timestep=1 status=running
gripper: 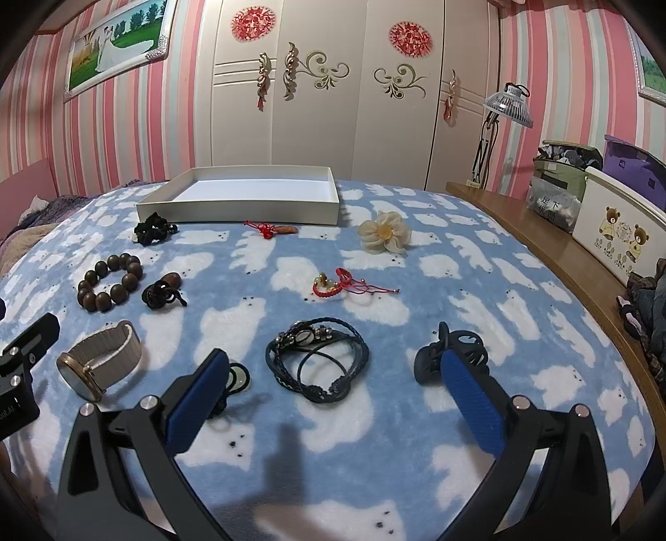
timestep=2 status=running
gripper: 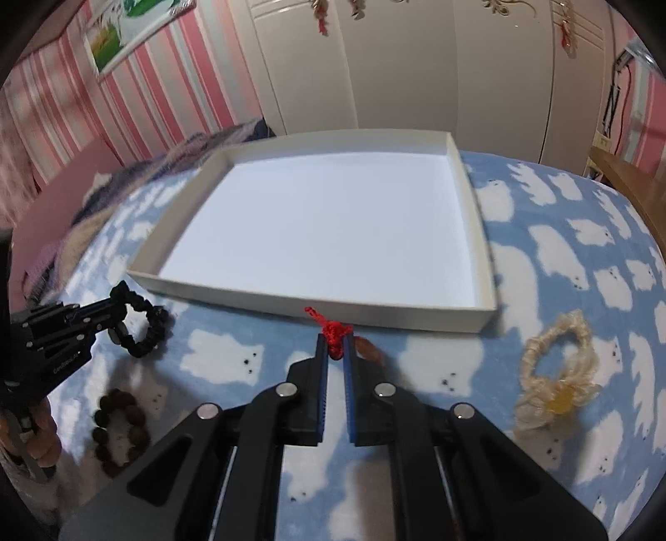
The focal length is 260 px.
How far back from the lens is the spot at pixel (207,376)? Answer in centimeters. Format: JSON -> {"value_cm": 16.6}
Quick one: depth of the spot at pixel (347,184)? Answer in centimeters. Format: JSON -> {"value_cm": 26.8}
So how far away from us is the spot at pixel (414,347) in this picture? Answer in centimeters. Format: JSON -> {"value_cm": 15.7}
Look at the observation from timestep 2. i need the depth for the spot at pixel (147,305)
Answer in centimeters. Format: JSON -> {"value_cm": 19.0}
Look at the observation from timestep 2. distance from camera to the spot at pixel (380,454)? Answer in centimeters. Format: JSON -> {"value_cm": 12.0}
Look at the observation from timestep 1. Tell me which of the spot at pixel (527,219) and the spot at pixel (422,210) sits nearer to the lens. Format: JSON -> {"value": "spot at pixel (422,210)"}
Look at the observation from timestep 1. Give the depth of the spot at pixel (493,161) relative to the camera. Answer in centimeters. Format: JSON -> {"value_cm": 116.1}
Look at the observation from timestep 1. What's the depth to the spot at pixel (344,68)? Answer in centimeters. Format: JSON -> {"value_cm": 90.8}
